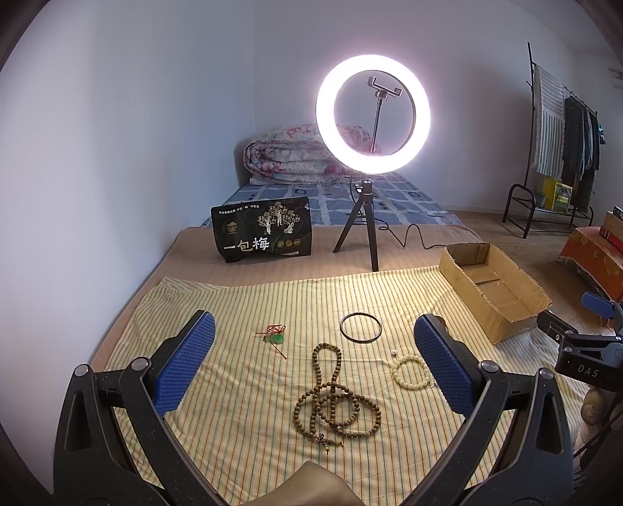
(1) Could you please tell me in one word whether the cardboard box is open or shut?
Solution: Open
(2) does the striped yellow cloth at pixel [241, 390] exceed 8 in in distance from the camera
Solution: Yep
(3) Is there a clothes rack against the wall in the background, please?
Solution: Yes, there is.
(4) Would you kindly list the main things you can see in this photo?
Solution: I can see a ring light on a tripod, a black bag, a cardboard box, a string of brown beads, a pale bracelet, a black ring, a striped cloth, a bed with a quilt, and a clothes rack.
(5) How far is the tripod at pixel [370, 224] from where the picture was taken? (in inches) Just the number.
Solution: 20.8
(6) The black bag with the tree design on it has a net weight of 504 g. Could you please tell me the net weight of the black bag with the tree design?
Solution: 504 g
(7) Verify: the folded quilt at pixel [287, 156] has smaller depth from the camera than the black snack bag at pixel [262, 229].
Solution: Nope
